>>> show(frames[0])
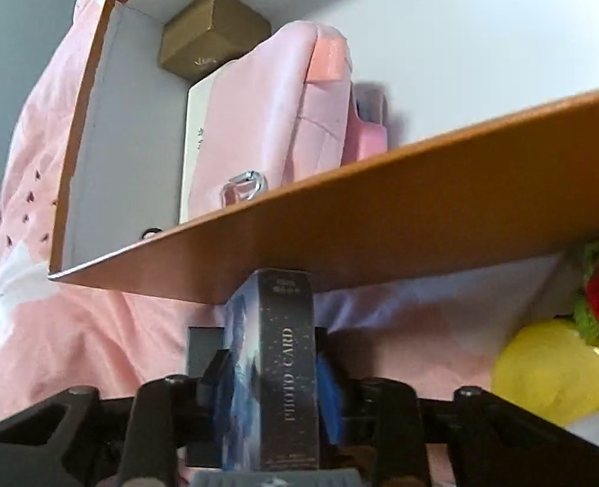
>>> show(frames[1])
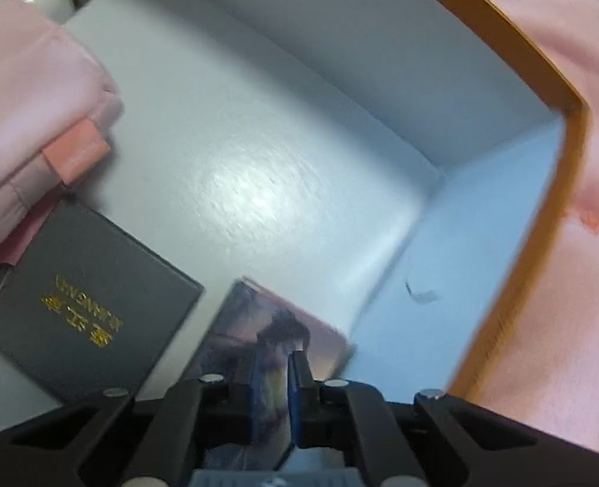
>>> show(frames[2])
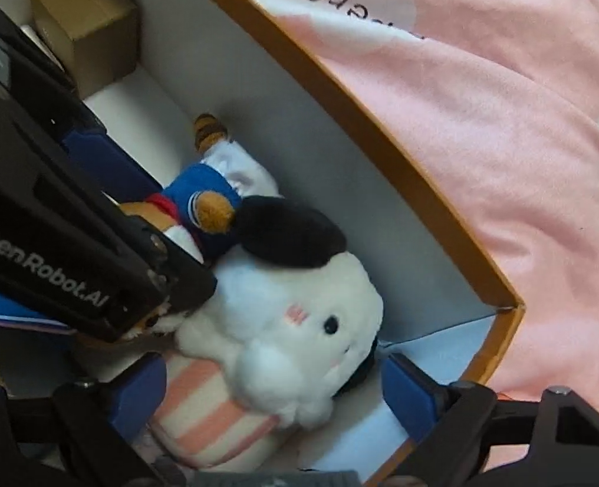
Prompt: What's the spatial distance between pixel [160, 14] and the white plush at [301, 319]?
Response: 17.3 cm

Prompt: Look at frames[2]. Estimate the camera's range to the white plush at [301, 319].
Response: 16.1 cm

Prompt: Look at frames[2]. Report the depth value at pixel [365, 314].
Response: 17.5 cm

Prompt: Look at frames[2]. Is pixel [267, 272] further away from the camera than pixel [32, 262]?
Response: yes

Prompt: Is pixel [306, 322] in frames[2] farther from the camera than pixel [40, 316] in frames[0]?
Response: no

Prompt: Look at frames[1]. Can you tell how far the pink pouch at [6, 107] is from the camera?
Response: 13.8 cm

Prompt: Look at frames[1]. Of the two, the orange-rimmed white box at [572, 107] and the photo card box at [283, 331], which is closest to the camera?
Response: the orange-rimmed white box

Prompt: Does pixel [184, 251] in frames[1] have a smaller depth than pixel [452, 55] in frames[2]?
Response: yes

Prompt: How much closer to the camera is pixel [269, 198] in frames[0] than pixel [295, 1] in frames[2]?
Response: 21.3 cm

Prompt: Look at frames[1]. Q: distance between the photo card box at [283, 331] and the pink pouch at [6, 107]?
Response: 15.1 cm

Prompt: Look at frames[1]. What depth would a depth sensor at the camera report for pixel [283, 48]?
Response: 22.9 cm

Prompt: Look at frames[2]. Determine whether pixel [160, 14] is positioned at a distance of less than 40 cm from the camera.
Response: yes

